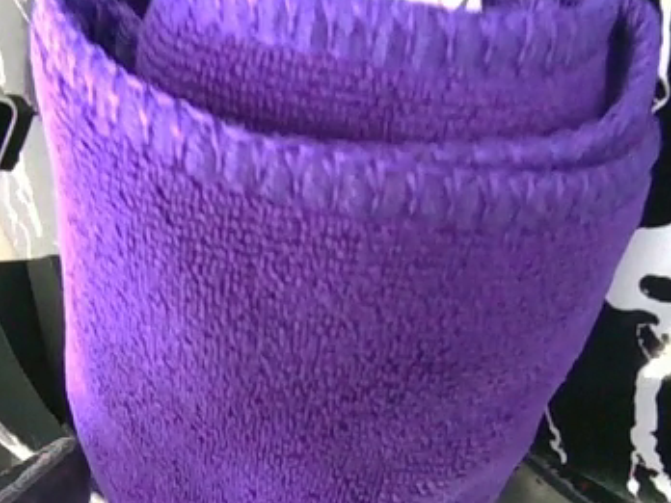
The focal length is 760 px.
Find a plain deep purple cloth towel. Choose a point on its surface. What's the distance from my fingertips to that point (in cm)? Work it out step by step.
Where the fingertips would meet: at (287, 459), depth ≈ 14.9 cm
Plain deep purple cloth towel: at (328, 334), depth ≈ 7.7 cm
Forward = object depth − fingertip depth = 7.7 − 14.9 = -7.2 cm
Right of the fingertips ≈ 0.5 cm
Down from the fingertips ≈ -2.2 cm
Total distance = √(forward² + right² + down²) = √((-7.2)² + 0.5² + (-2.2)²) = 7.5 cm
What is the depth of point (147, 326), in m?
0.082
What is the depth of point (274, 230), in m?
0.069
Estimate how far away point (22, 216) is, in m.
0.279
